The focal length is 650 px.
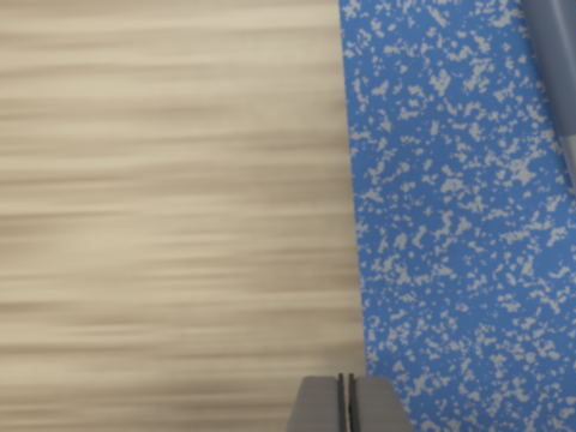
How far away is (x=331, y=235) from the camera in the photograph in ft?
0.475

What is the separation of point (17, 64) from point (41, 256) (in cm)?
4.2

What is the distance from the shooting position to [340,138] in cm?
14.0

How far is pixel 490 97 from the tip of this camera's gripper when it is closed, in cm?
6.7

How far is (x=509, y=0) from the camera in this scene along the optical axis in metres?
0.130

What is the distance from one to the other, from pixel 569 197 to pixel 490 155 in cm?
1.9

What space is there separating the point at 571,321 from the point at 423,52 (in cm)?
6.8

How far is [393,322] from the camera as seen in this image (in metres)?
0.146

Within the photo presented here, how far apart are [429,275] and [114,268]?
0.231 ft

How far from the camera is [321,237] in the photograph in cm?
14.5

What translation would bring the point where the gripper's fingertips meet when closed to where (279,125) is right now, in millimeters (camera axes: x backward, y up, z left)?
(-10, 55, 13)

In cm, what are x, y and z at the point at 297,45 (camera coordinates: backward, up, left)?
(-13.7, 3.6, -0.2)

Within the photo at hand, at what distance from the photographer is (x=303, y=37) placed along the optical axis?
0.136 meters

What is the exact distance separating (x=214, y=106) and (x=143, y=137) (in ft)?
0.056

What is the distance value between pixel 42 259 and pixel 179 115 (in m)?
0.046

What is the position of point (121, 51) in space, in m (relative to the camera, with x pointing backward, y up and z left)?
(-0.139, 0.035, 0.035)

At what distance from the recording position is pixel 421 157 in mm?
138

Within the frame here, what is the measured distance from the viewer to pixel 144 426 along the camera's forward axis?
157mm

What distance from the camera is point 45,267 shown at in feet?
0.493

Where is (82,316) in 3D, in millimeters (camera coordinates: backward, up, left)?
(-152, -23, 47)

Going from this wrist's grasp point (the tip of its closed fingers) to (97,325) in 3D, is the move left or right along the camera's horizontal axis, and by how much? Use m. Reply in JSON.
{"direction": "left", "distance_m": 0.055}
